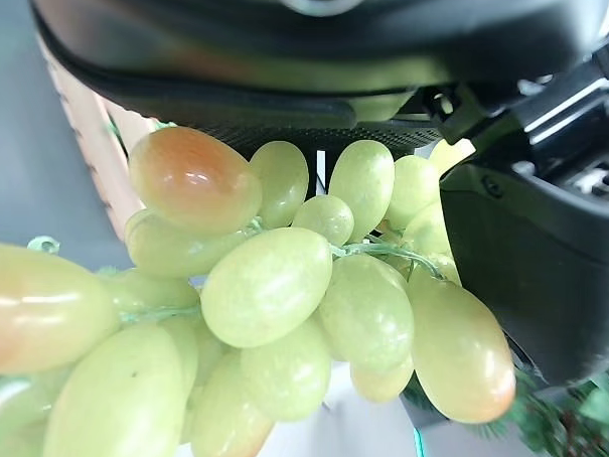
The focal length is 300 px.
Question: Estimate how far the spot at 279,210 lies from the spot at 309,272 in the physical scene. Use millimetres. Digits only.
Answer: 29

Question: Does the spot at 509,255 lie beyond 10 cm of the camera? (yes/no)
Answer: No

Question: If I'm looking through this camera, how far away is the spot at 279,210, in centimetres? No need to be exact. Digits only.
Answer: 9

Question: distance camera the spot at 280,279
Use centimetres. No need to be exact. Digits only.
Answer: 7

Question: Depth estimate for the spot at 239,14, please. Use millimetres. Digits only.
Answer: 42

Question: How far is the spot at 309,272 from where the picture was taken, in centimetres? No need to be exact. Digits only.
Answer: 7

